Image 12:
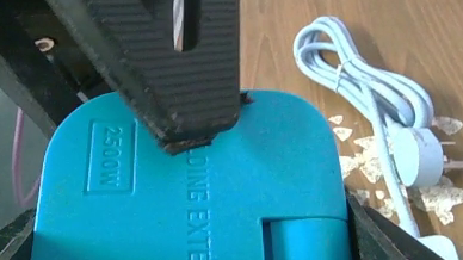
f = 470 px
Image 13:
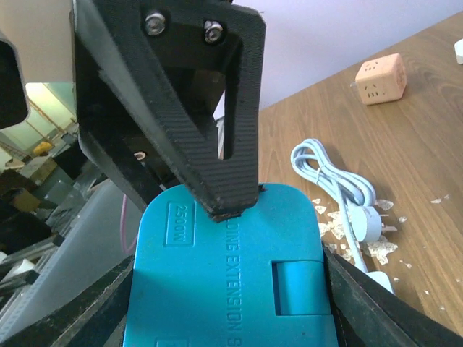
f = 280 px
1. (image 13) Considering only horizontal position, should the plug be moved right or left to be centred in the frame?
Left
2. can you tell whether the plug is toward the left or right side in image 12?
Right
